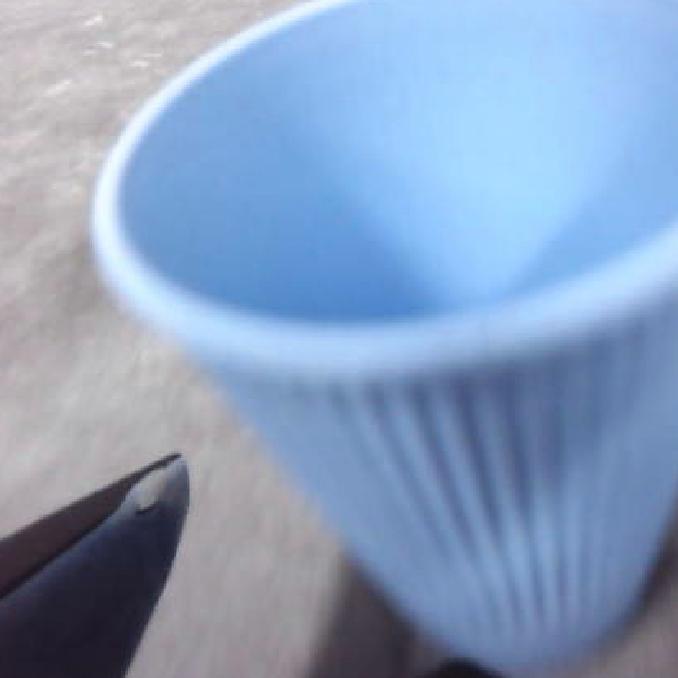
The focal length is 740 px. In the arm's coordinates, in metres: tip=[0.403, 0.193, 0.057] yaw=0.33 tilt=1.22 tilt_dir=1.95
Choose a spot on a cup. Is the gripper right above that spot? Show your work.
Cup: at (442, 214)
Where the gripper would land: (470, 590)
Gap right in the picture ≈ 0.002 m
Gap up in the picture ≈ 0.032 m
Picture right, in the arm's axes = (cos(yaw), sin(yaw)) = (cos(0.33), sin(0.33)) = (0.946, 0.324)
Picture up, in the arm's axes = (-sin(yaw), cos(yaw)) = (-0.324, 0.946)
Move = gap right × picture right + gap up × picture up = 0.002 × (0.946, 0.324) + 0.032 × (-0.324, 0.946) = (-0.008, 0.031) m
New position = tip + move = (0.403, 0.193) + (-0.008, 0.031) = (0.395, 0.224) m
Distance to move = √((-0.008)² + 0.031²) = 0.032 m
Lined up (within 0.02 m)? 0.032 ≥ 0.02, so no
